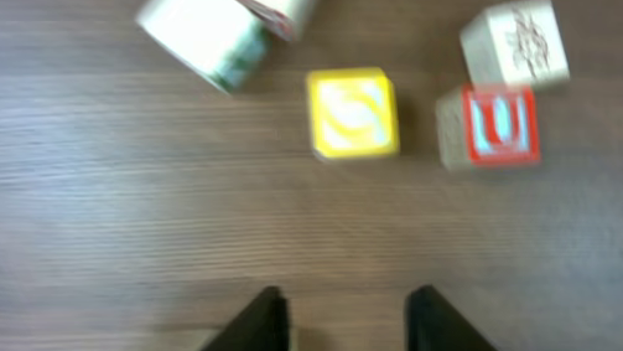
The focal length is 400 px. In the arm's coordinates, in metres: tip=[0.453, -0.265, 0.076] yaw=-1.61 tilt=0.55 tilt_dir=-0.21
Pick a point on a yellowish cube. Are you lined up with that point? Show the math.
Yellowish cube: pixel (349, 94)
Spot straight below the gripper: (330, 256)
Error right in the picture ≈ 0.005 m
Error up in the picture ≈ 0.065 m
Picture right, in the arm's axes = (cos(yaw), sin(yaw)) = (cos(-1.61), sin(-1.61)) = (-0.039, -0.999)
Picture up, in the arm's axes = (-sin(yaw), cos(yaw)) = (0.999, -0.039)
Move = error right × picture right + error up × picture up = 0.005 × (-0.039, -0.999) + 0.065 × (0.999, -0.039) = (0.065, -0.008) m
New position = tip + move = (0.453, -0.265) + (0.065, -0.008) = (0.518, -0.273) m
Distance to move = √(0.065² + (-0.008)²) = 0.065 m
Lined up (within 0.02 m)? 0.065 ≥ 0.02, so no
